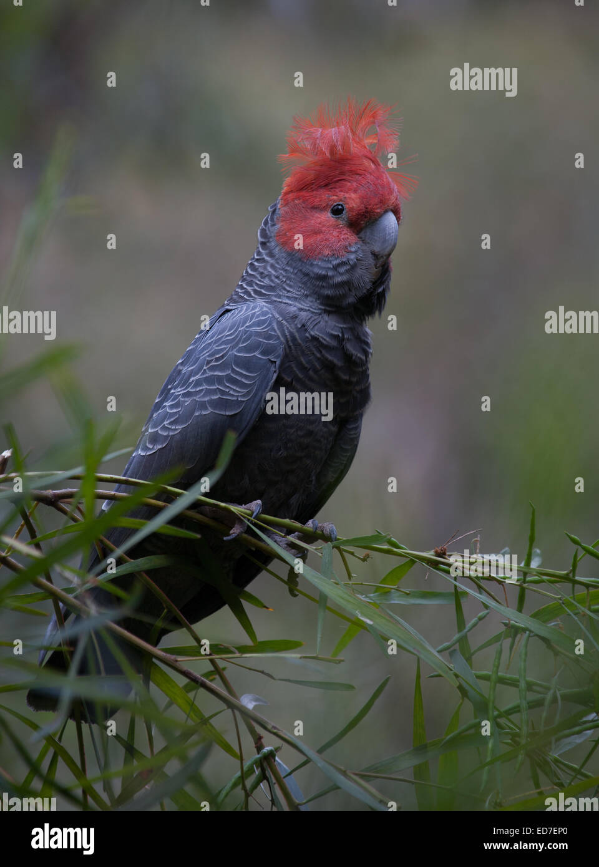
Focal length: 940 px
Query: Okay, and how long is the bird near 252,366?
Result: 33.0 cm
